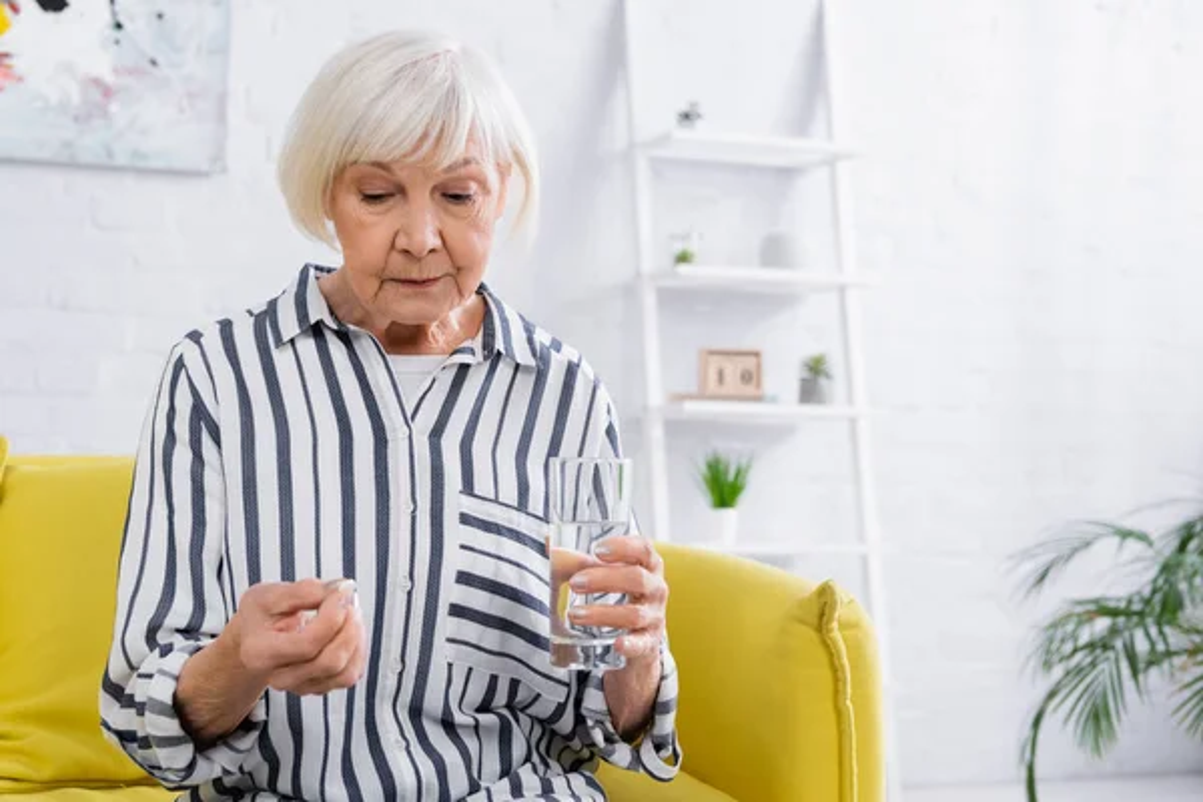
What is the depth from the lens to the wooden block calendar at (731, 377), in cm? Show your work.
Edge pixels: (699, 374), (762, 374)
Physical size parallel to the image plane: about 14.2 cm
Size in the image = 762 - 699 = 63 px
Focal length: about 1540 px
Depth = focal length * physical size / size in the image = 1540 * 14.2 / 63 = 347.1 cm
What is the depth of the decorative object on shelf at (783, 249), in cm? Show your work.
Edge pixels: (759, 249), (801, 249)
Physical size parallel to the image plane: about 9.5 cm
Size in the image = 801 - 759 = 42 px
Depth = focal length * physical size / size in the image = 1540 * 9.5 / 42 = 348.3 cm
